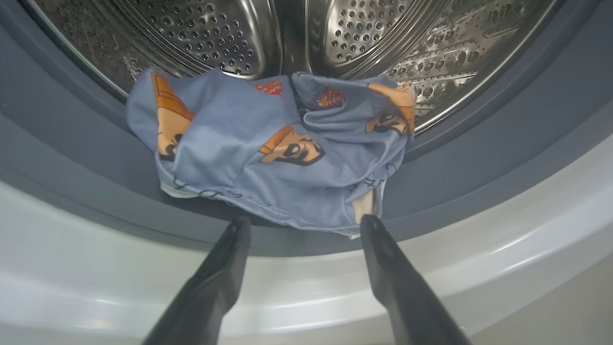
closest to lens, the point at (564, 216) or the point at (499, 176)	point at (499, 176)
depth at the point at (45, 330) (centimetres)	14
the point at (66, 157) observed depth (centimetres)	11
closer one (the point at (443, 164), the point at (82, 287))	point at (82, 287)
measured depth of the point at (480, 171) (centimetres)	18
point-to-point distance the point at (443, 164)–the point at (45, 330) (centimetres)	26
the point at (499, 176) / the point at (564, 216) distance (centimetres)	8
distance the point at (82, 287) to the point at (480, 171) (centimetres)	24
